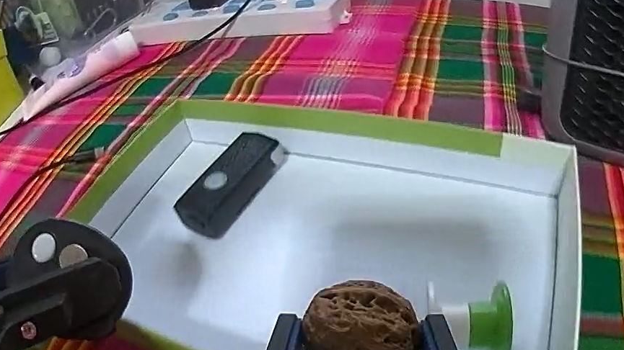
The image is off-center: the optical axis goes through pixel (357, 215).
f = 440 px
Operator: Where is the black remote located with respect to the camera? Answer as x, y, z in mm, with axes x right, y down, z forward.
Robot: (-64, -16, 219)
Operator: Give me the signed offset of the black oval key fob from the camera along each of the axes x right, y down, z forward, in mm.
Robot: (-97, 13, 129)
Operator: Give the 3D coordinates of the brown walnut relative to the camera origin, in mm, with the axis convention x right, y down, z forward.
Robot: (1, 28, 105)
